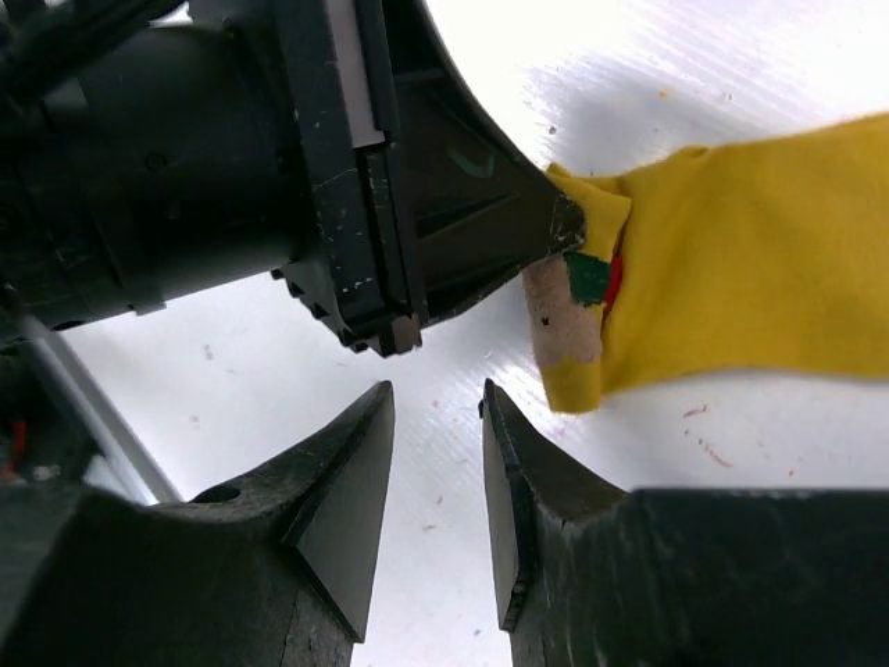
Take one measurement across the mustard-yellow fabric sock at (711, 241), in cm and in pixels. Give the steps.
Physical size ≈ 7.7 cm
Edges: (701, 147), (726, 368)
Apparent size = √((726 − 701)² + (368 − 147)²) = 222 px
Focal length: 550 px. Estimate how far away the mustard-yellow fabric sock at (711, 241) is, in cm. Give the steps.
Distance from the camera = focal length × physical size / apparent size = 550 × 7.7 / 222 = 19.1 cm
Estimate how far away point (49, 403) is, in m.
0.368
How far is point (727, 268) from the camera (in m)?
0.187
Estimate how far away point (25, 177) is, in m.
0.090
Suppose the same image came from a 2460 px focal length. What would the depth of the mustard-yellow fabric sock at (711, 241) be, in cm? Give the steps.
Distance from the camera = focal length × physical size / apparent size = 2460 × 7.7 / 222 = 85.3 cm
